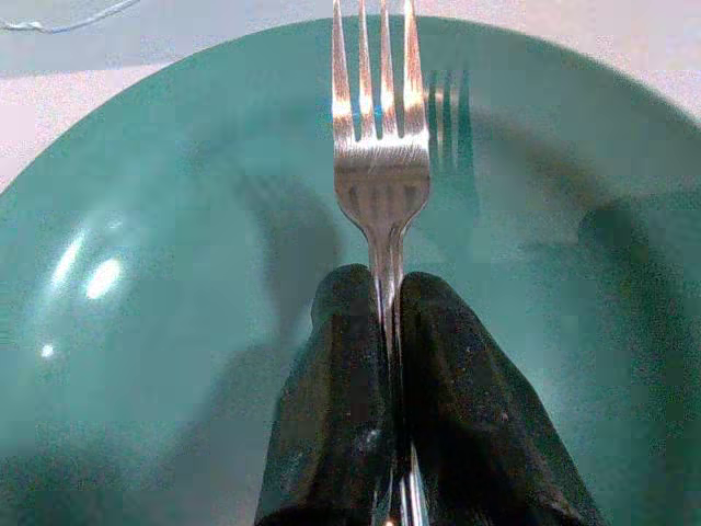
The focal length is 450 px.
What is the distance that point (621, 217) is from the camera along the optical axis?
108 mm

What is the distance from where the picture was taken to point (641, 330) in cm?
10.1

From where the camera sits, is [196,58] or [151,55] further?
[151,55]

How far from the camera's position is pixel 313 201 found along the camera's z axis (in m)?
0.14

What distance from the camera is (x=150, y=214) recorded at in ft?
0.47

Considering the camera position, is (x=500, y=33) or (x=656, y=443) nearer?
(x=656, y=443)

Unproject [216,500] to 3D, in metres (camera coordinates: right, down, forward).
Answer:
(-0.033, 0.059, 0.107)

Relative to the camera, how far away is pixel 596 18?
6.55 inches

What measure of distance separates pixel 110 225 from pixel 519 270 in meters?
0.12

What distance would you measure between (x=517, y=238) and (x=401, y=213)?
36 millimetres

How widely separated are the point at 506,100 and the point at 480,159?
17 millimetres

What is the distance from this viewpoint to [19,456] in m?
0.11

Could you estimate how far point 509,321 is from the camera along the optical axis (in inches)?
4.31

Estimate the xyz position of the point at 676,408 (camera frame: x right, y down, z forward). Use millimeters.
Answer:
(67, 31, 92)

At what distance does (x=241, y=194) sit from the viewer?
144 mm

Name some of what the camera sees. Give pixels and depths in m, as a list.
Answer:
- silver fork [380, 166]: 0.110 m

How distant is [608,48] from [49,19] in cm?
26.9
